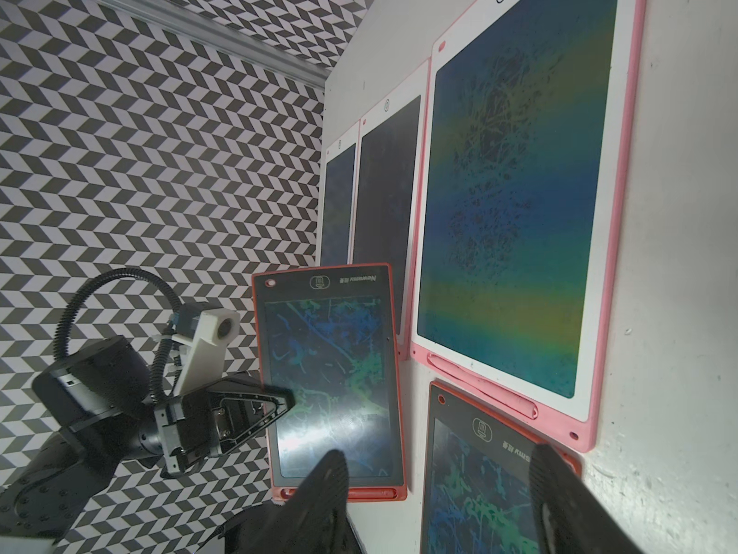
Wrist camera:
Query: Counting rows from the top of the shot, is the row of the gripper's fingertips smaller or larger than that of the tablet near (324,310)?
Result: larger
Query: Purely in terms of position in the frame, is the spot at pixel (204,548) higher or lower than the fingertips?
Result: lower
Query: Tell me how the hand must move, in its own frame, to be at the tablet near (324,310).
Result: 85 millimetres left / 76 millimetres down / 207 millimetres forward
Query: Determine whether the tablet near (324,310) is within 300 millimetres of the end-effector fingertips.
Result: yep
